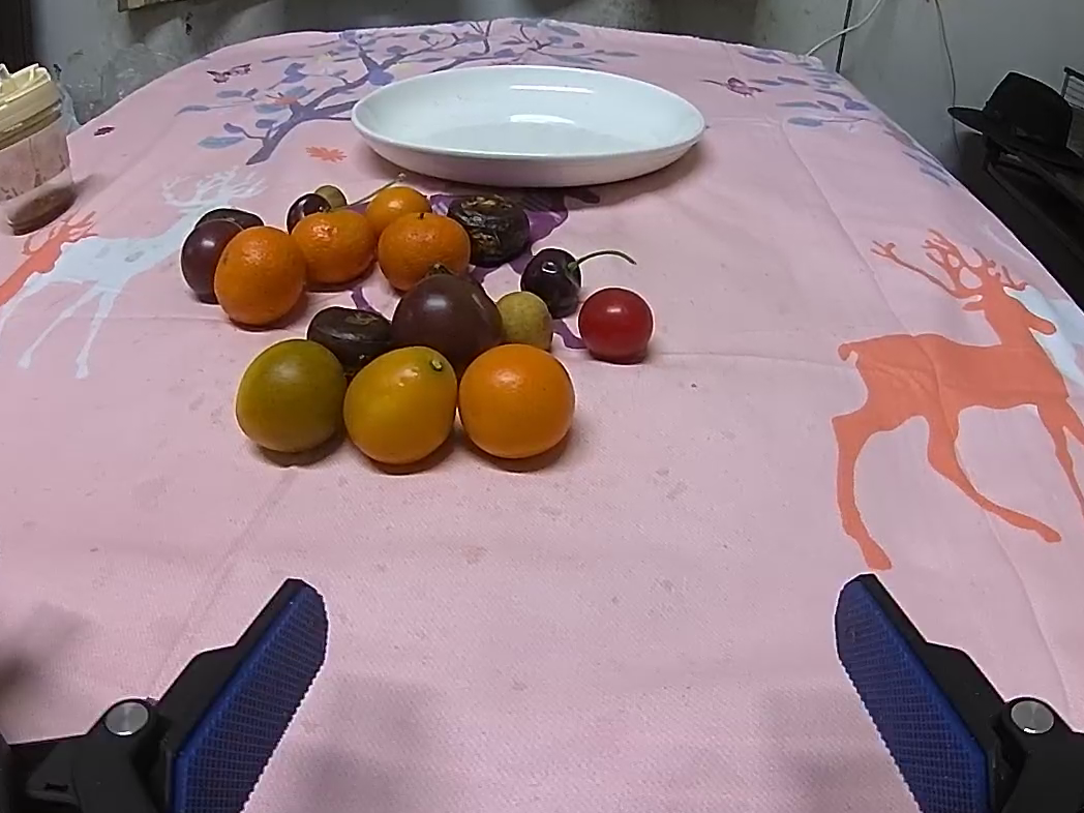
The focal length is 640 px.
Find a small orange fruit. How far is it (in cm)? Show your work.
Pixel: (518, 388)
Edge pixels: (459, 401), (574, 401)
Span in the image = 574 - 459 = 115 px
True span ≈ 3.7 cm
Depth = focal length × true span / span in the image = 640 × 3.7 / 115 = 20.6 cm
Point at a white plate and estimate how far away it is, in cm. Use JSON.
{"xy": [495, 122], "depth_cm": 47.6}
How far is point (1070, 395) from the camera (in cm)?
25.4
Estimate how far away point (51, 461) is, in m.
0.190
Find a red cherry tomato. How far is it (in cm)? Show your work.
Pixel: (616, 323)
Edge pixels: (578, 324), (653, 324)
Span in the image = 653 - 578 = 75 px
True span ≈ 2.9 cm
Depth = focal length × true span / span in the image = 640 × 2.9 / 75 = 24.7 cm
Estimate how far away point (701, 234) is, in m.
0.351
